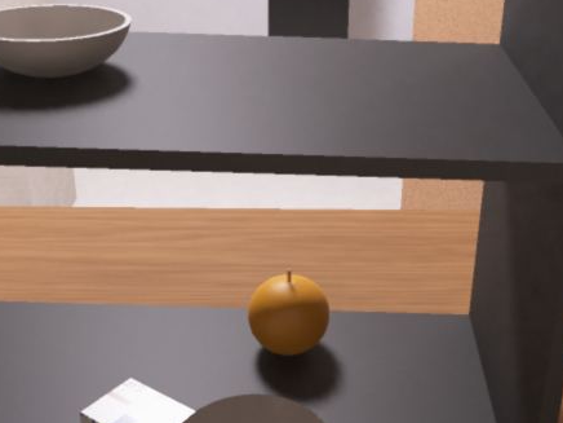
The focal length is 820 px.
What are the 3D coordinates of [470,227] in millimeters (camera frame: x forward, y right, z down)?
(840, 196, 16)

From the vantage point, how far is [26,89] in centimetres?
46.6

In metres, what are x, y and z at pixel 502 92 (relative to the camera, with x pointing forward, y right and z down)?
(0.471, 0.129, -0.069)

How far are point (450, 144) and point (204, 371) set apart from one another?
0.293 m

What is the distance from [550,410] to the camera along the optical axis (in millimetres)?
435

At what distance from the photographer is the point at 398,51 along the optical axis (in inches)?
21.71

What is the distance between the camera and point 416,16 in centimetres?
228.2

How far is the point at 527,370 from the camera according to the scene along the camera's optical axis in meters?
0.468

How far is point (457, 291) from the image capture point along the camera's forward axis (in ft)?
2.382

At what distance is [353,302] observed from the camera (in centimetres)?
71.2

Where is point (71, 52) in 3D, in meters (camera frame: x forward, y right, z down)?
(0.462, -0.115, -0.088)

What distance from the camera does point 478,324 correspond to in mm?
628

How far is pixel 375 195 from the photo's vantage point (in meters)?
2.947

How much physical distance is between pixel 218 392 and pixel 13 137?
0.261 meters

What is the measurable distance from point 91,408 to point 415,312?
0.945ft
